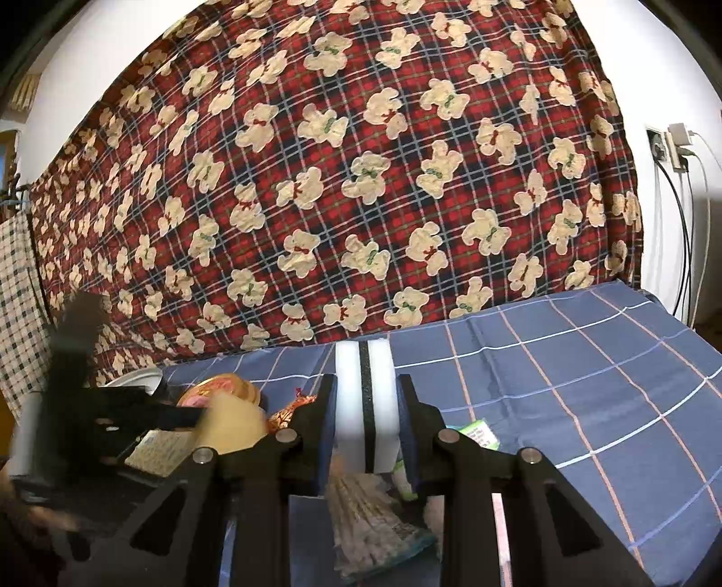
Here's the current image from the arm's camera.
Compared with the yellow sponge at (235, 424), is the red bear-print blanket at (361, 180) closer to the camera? no
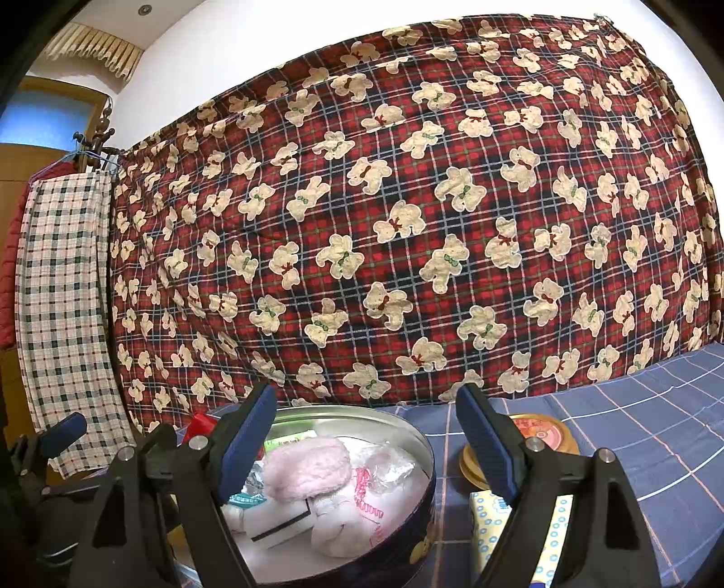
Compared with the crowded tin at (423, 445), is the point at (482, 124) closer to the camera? no
